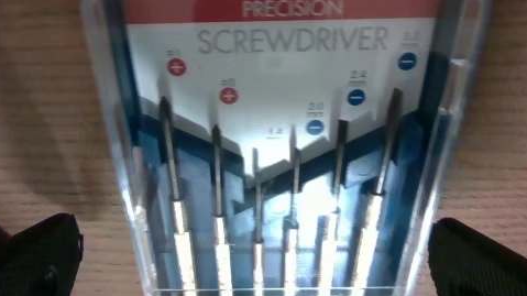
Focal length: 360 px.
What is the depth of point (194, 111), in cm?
8.5
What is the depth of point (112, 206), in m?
0.102
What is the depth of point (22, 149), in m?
0.093
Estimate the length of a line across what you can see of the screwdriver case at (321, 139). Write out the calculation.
Physical size ≈ 8.9 cm
Edges: (109, 141), (456, 138)
Apparent size = √((456 − 109)² + (141 − 138)²) = 347 px
